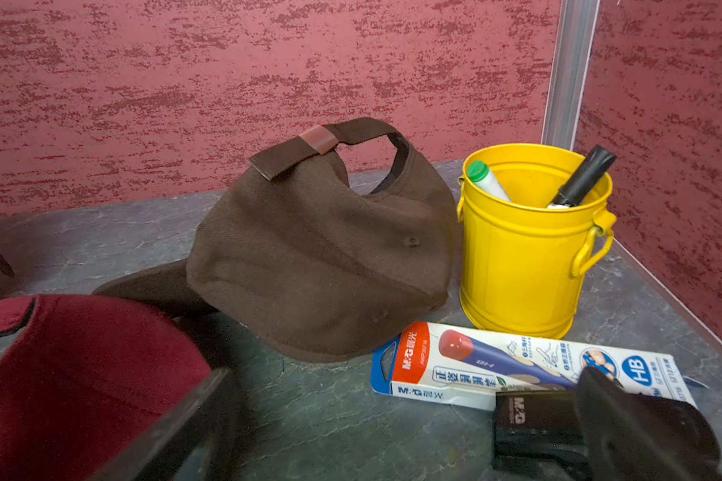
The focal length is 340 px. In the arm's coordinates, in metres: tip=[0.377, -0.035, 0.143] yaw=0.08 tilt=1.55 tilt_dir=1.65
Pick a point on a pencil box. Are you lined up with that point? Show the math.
Pencil box: pixel (502, 360)
Going straight down, the gripper lands: below the image
Error right in the image ≈ 0.052 m
Error up in the image ≈ 0.099 m
Image right, in the arm's axes = (cos(yaw), sin(yaw)) = (cos(0.08), sin(0.08)) = (0.997, 0.080)
Image up, in the arm's axes = (-sin(yaw), cos(yaw)) = (-0.080, 0.997)
Move = error right · image right + error up · image up = 0.052 · (0.997, 0.080) + 0.099 · (-0.080, 0.997) = (0.044, 0.103) m
Goal = tip + move = (0.377, -0.035) + (0.044, 0.103) = (0.421, 0.068) m
Distance to move = √(0.044² + 0.103²) = 0.112 m
Lined up (within 0.02 m)? 0.112 ≥ 0.02, so no
